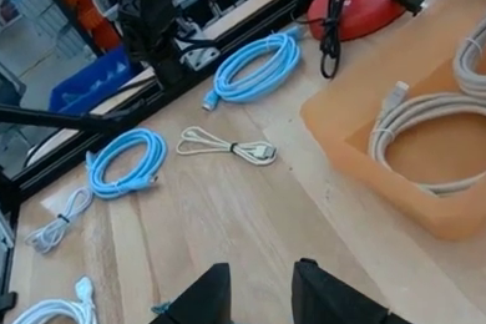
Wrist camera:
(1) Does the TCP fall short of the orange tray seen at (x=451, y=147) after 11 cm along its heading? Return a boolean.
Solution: true
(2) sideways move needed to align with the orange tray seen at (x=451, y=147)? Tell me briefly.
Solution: Should be 20.0 cm to the right.
